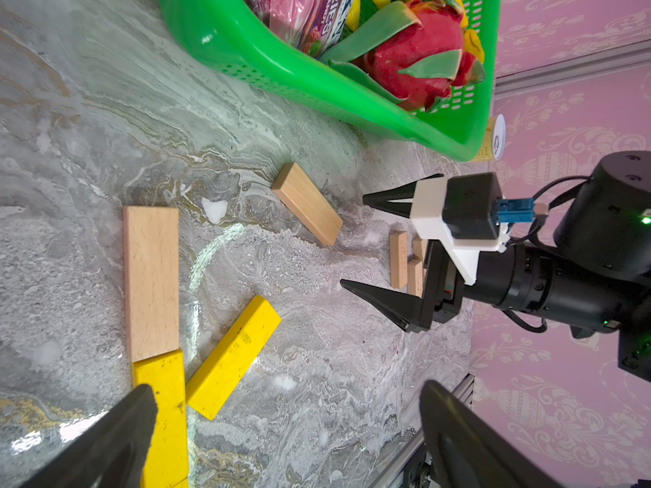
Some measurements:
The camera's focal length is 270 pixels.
Should the jaws be shifted right to match up with the wooden stem block seen at [398, 238]? -> Yes.
Tell me the up/down offset of the wood block seen at [295, 188] relative to the end effector's line of sight in the wrist image. Give it in centimetres. -> 1.6 cm up.
In this wrist-cam shot, is the yellow block seen at [224, 367] right of the fingers? -> No.
How far sideways must you move the gripper to be aligned with the wood block seen at [295, 188] in centimetres? -> 0.7 cm right.
